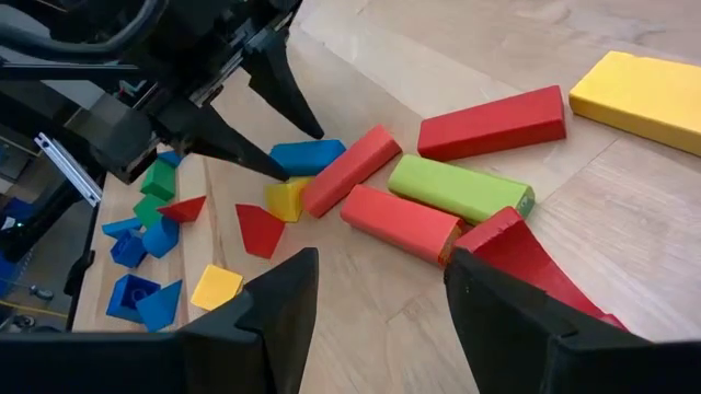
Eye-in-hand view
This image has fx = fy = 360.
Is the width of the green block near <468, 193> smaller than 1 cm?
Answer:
no
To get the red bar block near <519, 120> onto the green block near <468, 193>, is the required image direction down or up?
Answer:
down
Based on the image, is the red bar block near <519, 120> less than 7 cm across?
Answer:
yes
